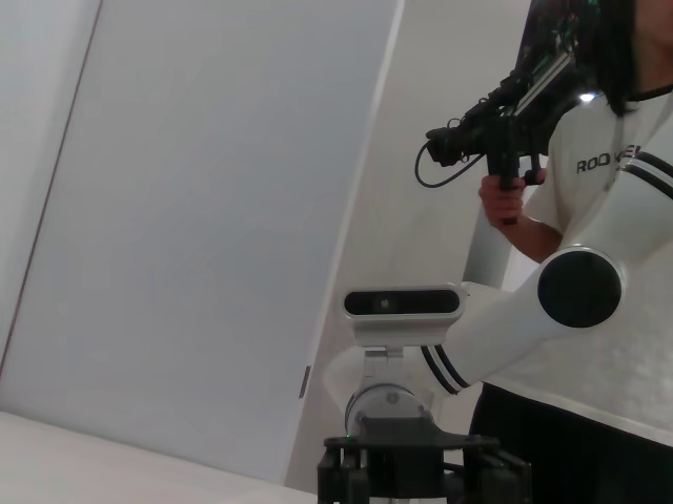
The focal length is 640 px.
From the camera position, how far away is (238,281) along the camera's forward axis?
842mm

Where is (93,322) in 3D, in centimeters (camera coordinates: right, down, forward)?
(-30.5, 8.7, 83.2)

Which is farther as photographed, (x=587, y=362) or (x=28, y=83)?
(x=587, y=362)

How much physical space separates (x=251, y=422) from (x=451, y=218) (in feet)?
4.132

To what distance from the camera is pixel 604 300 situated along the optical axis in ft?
1.810

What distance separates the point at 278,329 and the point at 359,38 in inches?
16.00

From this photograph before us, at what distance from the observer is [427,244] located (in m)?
1.939

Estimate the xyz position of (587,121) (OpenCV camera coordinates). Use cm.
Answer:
(46.3, -24.2, 116.2)

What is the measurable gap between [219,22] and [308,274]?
359 millimetres

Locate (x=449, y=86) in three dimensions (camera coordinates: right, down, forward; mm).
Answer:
(371, -526, 1995)

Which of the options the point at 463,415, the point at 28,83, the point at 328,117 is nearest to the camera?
the point at 28,83

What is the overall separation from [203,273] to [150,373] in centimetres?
14.5

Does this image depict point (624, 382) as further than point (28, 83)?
Yes

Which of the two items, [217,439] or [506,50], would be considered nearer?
[217,439]

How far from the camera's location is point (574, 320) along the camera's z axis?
56.6 centimetres

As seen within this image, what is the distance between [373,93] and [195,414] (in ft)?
1.588

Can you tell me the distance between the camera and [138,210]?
2.767ft

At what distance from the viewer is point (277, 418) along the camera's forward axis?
2.731 feet

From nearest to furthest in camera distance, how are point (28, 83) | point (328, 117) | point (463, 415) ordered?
1. point (28, 83)
2. point (328, 117)
3. point (463, 415)

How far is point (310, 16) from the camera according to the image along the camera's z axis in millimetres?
867

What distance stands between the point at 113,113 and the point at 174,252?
0.200 m

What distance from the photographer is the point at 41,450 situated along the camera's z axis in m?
0.724

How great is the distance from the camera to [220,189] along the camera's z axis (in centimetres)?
84.9
